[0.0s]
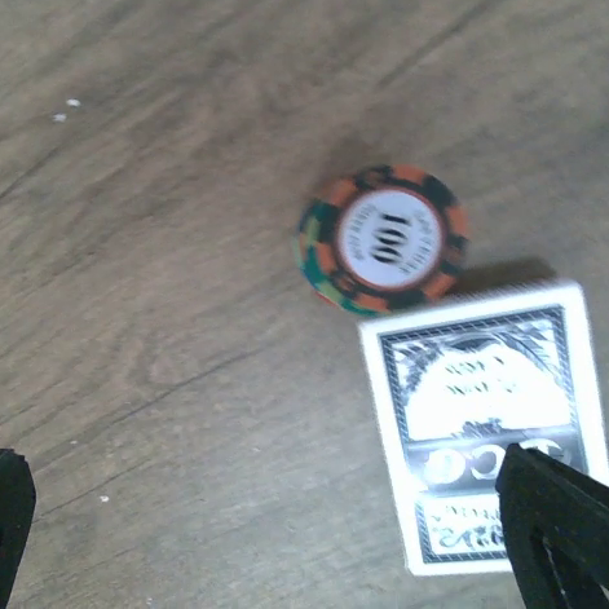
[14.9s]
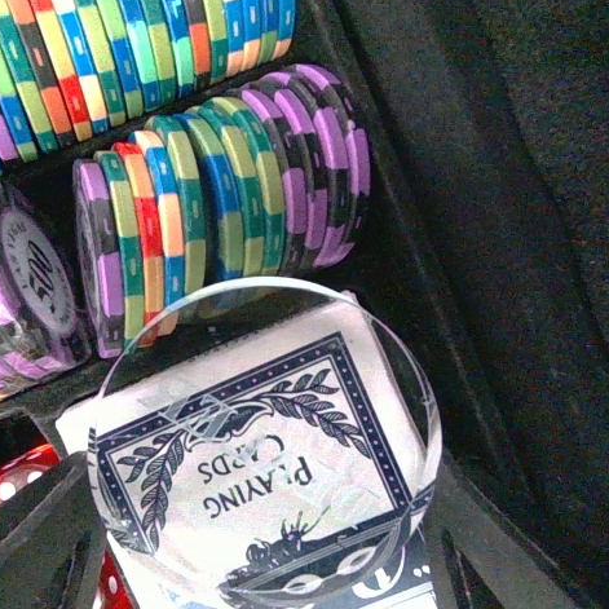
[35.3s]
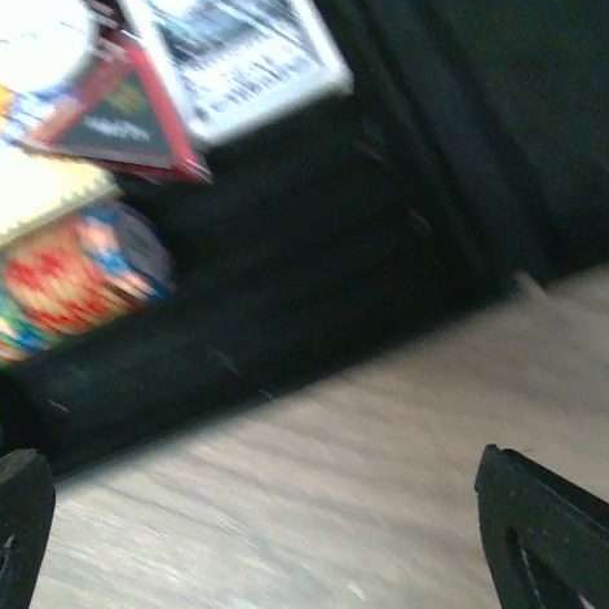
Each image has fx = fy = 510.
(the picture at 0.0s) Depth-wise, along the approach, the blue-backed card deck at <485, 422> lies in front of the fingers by 54 mm.
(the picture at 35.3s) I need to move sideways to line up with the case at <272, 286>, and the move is 3 mm to the right.
